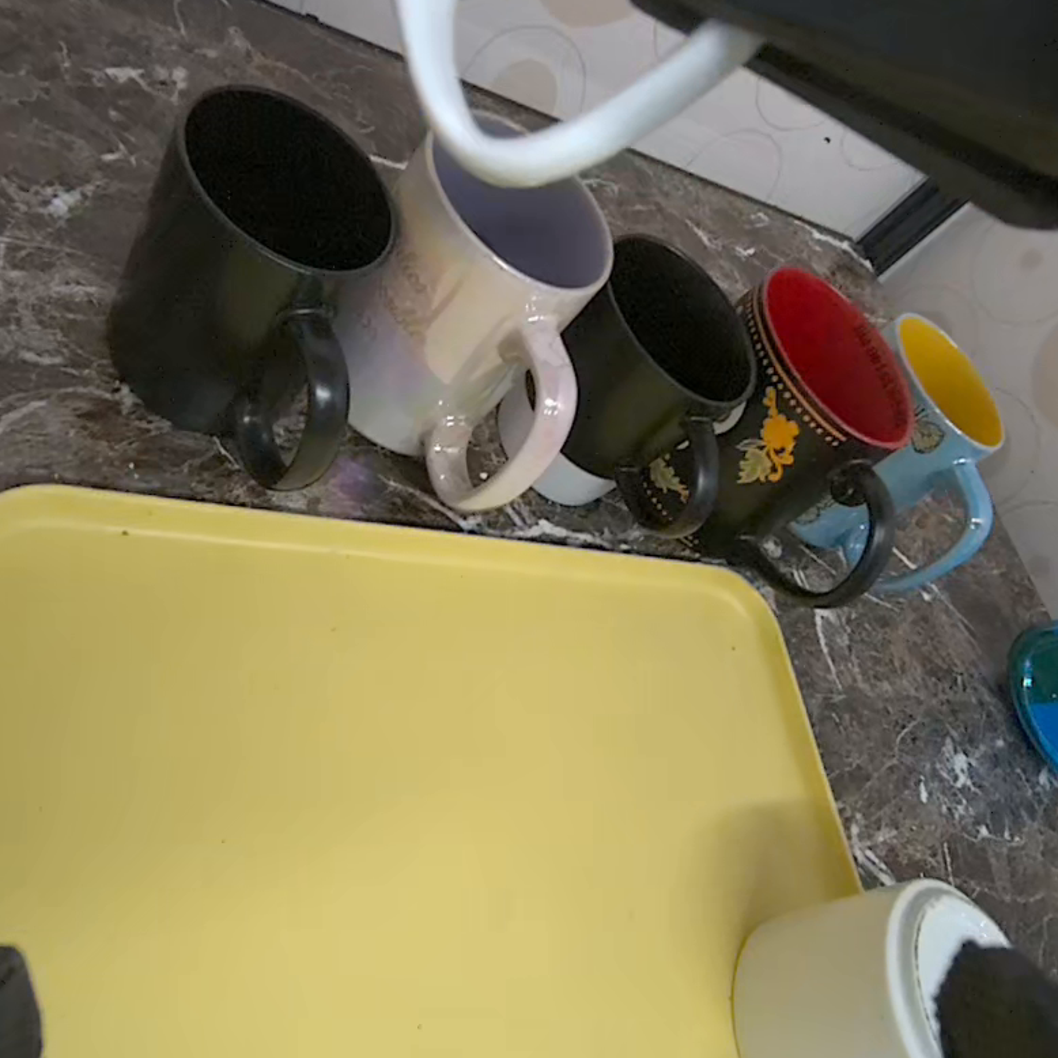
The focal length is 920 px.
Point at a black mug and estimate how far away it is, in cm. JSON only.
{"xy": [184, 358], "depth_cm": 33.1}
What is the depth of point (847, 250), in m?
0.824
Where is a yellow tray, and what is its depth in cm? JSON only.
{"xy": [374, 805], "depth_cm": 32.4}
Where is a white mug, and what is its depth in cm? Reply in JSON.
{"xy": [837, 981], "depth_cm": 32.9}
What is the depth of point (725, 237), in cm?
70.6
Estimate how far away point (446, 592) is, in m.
0.387
